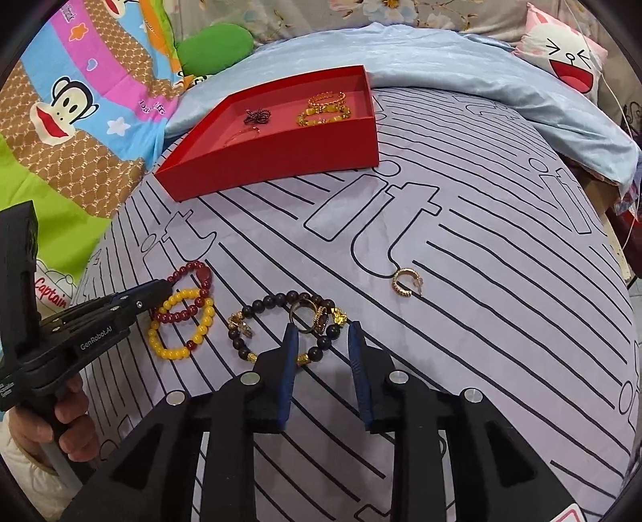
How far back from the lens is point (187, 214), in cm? Depth: 24.0cm.
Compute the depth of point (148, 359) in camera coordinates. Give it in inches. I'd estimate 6.2in.
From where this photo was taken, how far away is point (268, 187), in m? 0.224m from the camera.
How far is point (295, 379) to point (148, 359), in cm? About 13.1cm.
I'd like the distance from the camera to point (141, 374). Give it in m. 0.151m.
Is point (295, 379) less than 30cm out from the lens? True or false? true
